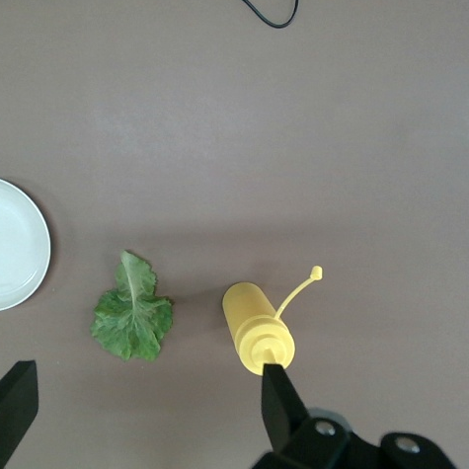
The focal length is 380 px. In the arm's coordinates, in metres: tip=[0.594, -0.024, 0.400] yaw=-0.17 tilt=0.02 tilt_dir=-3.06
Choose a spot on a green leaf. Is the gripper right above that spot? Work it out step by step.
Green leaf: pixel (133, 318)
Where the gripper would land: (173, 241)
Gap right in the image ≈ -0.060 m
Gap up in the image ≈ -0.112 m
Image right, in the arm's axes = (cos(yaw), sin(yaw)) = (cos(-0.17), sin(-0.17)) = (0.986, -0.169)
Image up, in the arm's axes = (-sin(yaw), cos(yaw)) = (0.169, 0.986)
Move = gap right × image right + gap up × image up = -0.060 × (0.986, -0.169) + (-0.112) × (0.169, 0.986) = (-0.078, -0.100) m
Goal = tip + move = (0.594, -0.024) + (-0.078, -0.100) = (0.516, -0.124) m
Distance to move = √((-0.078)² + (-0.100)²) = 0.127 m
Lined up (within 0.02 m)? 0.127 ≥ 0.02, so no
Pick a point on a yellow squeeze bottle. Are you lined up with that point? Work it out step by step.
Yellow squeeze bottle: pixel (263, 340)
Where the gripper would land: (173, 241)
Gap right in the image ≈ 0.098 m
Gap up in the image ≈ -0.084 m
Image right, in the arm's axes = (cos(yaw), sin(yaw)) = (cos(-0.17), sin(-0.17)) = (0.986, -0.169)
Image up, in the arm's axes = (-sin(yaw), cos(yaw)) = (0.169, 0.986)
Move = gap right × image right + gap up × image up = 0.098 × (0.986, -0.169) + (-0.084) × (0.169, 0.986) = (0.082, -0.099) m
Goal = tip + move = (0.594, -0.024) + (0.082, -0.099) = (0.676, -0.123) m
Distance to move = √(0.082² + (-0.099)²) = 0.129 m
Lined up (within 0.02 m)? 0.129 ≥ 0.02, so no
